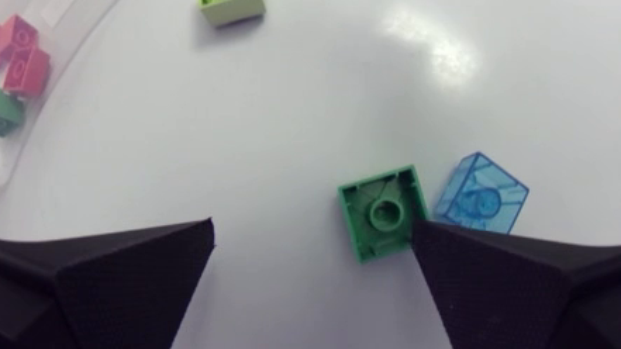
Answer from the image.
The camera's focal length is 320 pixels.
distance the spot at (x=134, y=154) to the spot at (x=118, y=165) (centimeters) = 1.2
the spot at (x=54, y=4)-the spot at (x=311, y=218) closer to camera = spot at (x=311, y=218)
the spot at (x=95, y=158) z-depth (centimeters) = 15.6
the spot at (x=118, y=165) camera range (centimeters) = 15.4
